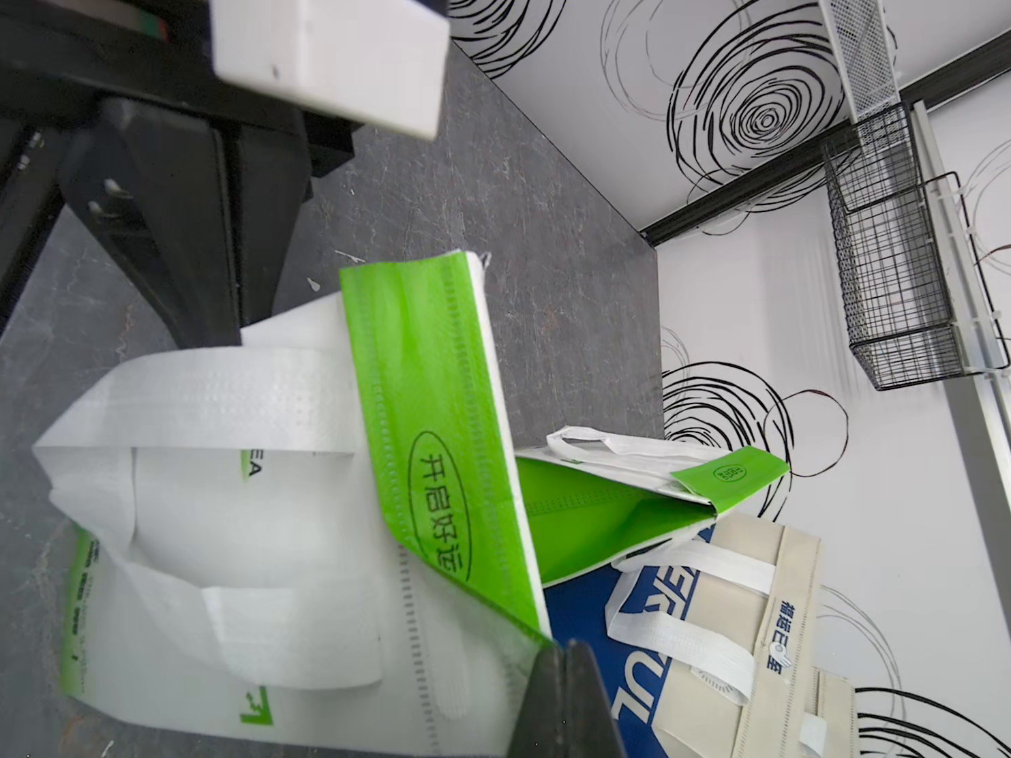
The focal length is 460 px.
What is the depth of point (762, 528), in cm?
39.2
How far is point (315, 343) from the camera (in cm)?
12.5
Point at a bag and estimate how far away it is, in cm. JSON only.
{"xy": [251, 485], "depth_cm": 13.6}
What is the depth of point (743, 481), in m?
0.266
